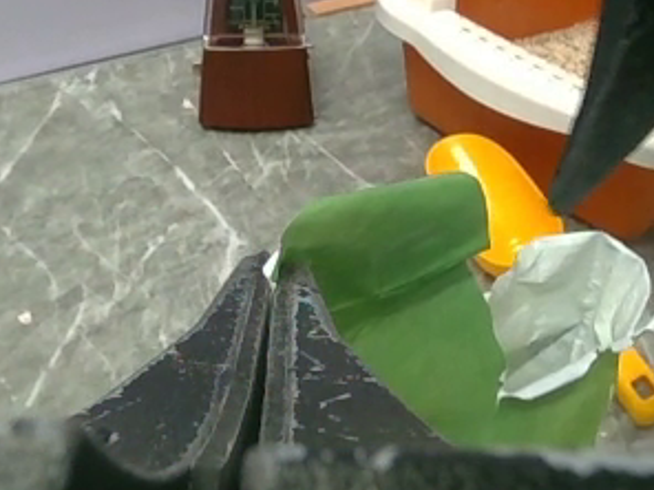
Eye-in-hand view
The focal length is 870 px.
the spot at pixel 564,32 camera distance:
811 millimeters
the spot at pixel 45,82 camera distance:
735 millimeters
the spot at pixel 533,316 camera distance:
273 millimeters
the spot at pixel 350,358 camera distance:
100 millimeters
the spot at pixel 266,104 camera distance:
674 millimeters
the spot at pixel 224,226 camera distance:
608 millimeters
